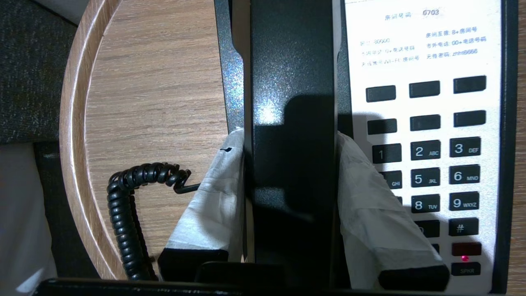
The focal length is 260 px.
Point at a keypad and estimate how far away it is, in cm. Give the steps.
Position in the image: (424, 149)
Edge pixels: (411, 151), (440, 149)
Apparent size = √((440 − 411)² + (151 − 149)²) = 29 px
True size ≈ 1.6 cm
Distance from the camera = focal length × true size / apparent size = 260 × 1.6 / 29 = 14.3 cm
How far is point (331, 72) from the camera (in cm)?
10.8
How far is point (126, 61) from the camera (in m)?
0.21
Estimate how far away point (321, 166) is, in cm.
11.0
